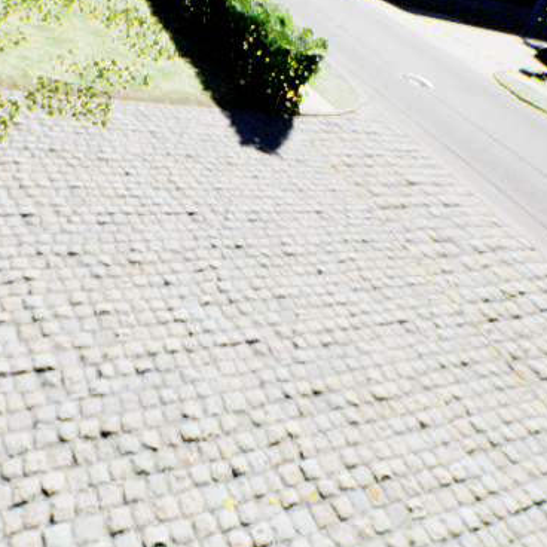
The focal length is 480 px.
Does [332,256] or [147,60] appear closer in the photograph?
[332,256]

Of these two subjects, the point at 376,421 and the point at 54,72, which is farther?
the point at 54,72

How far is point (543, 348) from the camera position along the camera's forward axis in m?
8.15

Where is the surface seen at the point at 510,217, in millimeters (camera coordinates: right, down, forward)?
(5066, -1300, 11337)

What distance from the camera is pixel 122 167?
7.72 metres

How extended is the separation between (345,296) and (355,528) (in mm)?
3207

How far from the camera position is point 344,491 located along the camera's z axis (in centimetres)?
519

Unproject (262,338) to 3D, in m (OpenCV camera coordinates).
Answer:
(-0.19, 0.79, 6.20)

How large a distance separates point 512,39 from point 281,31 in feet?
89.5

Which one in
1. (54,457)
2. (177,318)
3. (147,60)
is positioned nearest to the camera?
(54,457)

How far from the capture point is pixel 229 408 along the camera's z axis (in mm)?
5324

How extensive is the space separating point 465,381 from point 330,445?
2494 millimetres

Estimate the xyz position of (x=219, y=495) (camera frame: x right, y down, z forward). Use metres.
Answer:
(-0.55, 2.05, 4.64)

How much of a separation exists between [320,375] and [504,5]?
1587 inches

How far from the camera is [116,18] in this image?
12.8 meters

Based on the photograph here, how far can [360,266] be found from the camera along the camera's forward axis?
8071 millimetres

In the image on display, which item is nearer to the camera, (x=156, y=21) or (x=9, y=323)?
(x=9, y=323)

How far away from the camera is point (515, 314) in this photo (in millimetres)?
8558

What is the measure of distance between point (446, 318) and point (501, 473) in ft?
7.71

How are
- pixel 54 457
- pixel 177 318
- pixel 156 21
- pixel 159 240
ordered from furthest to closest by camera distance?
pixel 156 21
pixel 159 240
pixel 177 318
pixel 54 457

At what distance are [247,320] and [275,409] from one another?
4.07 feet

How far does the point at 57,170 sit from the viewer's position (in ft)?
23.1

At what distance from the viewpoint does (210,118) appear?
33.2 feet
